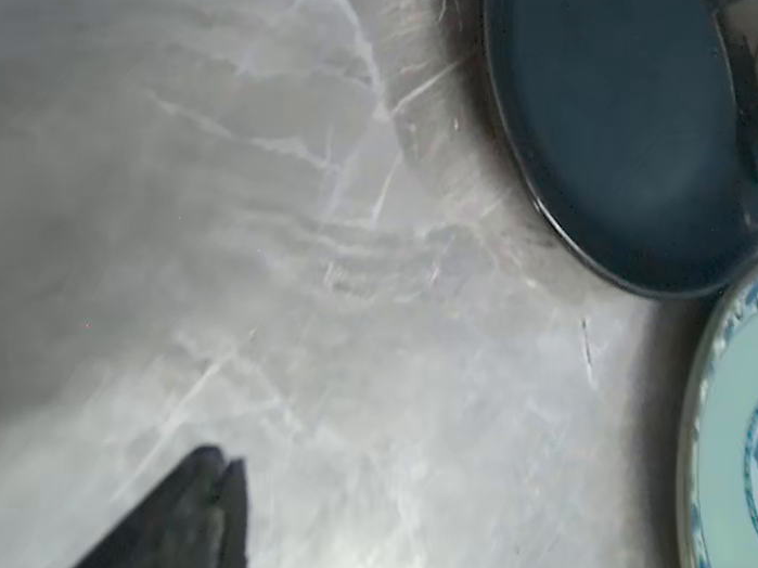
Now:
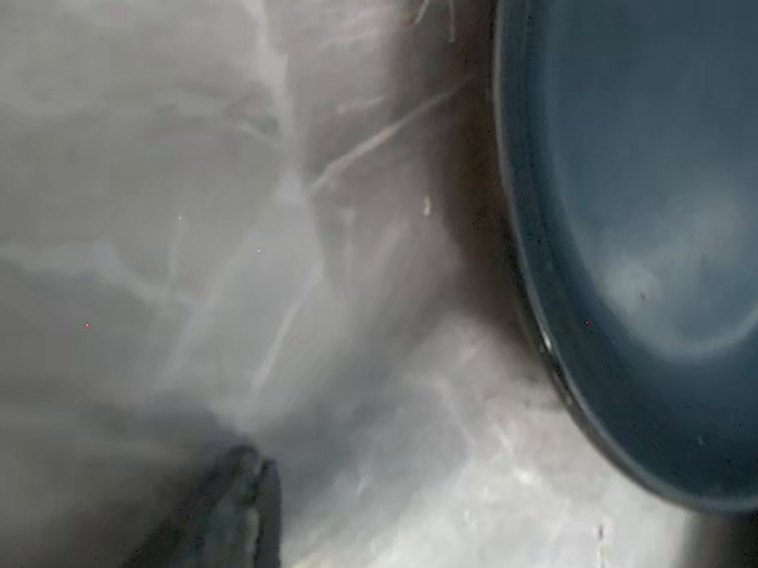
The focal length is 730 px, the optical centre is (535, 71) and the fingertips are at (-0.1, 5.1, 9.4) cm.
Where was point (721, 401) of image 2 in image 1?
[658, 237]
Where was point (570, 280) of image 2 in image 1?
[546, 165]
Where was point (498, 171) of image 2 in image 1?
[495, 102]
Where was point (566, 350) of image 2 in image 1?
[549, 204]
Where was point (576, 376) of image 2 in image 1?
[557, 219]
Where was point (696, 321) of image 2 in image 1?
[636, 189]
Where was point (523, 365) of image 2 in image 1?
[523, 218]
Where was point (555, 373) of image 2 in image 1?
[544, 220]
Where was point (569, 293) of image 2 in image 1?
[547, 172]
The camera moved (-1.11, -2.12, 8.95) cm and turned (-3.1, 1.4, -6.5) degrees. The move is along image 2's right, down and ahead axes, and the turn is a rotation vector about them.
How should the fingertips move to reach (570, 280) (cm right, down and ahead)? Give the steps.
In image 1: (546, 165)
Lens distortion: small
Corrected for the turn = (546, 165) rotated by (3.1, -1.4, 6.5) degrees = (520, 125)
Disparity in y = 125 − 280 = -155 px
Pixels from centre = 125 − 71 = 54 px
Depth = (focal length × move down − pixels from centre × move ahead) / disparity = (730 × (-2.12) − 54 × 8.95) / (-155) = (-1547.6 − 483.3) / (-155) = -2030.9 / (-155) = 13.1 cm
Right of the camera ≈ 0.6 cm
Down from the camera ≈ 3.5 cm
Offset = (right, down, depth) − fingertips = (0.6, 3.5, 13.1) − (-0.1, 5.1, 9.4) = (0.7, -1.6, 3.7) cm
Is that point where the fingertips would close? no
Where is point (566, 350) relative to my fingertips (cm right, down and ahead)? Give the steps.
In image 1: (549, 204)
Lens distortion: small
Corrected for the turn = (549, 204) rotated by (3.1, -1.4, 6.5) degrees = (518, 163)
Disparity in y = 163 − 350 = -187 px
Pixels from centre = 163 − 71 = 92 px
Depth = (focal length × move down − pixels from centre × move ahead) / disparity = (730 × (-2.12) − 92 × 8.95) / (-187) = (-1547.6 − 823.4) / (-187) = -2371 / (-187) = 12.7 cm
Right of the camera ≈ 0.5 cm
Down from the camera ≈ 4.5 cm
Offset = (right, down, depth) − fingertips = (0.5, 4.5, 12.7) − (-0.1, 5.1, 9.4) = (0.6, -0.6, 3.3) cm
Is that point where the fingertips would close? no
